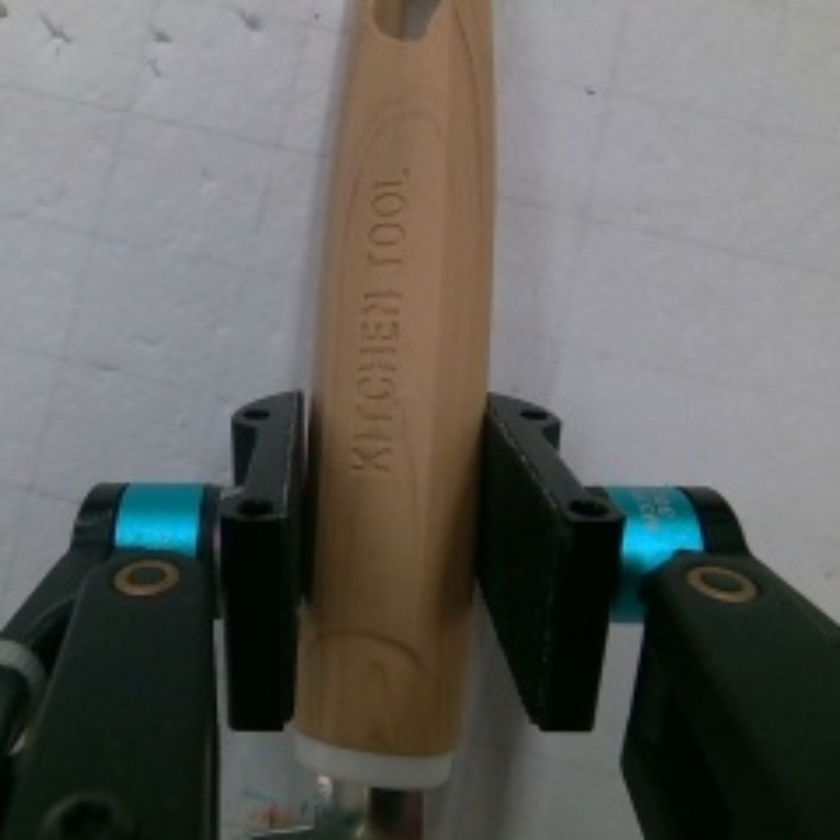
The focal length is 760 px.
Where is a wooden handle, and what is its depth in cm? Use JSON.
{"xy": [404, 292], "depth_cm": 8.4}
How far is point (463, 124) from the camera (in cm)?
9.0
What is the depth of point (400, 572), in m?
0.08
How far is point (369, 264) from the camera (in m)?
0.09
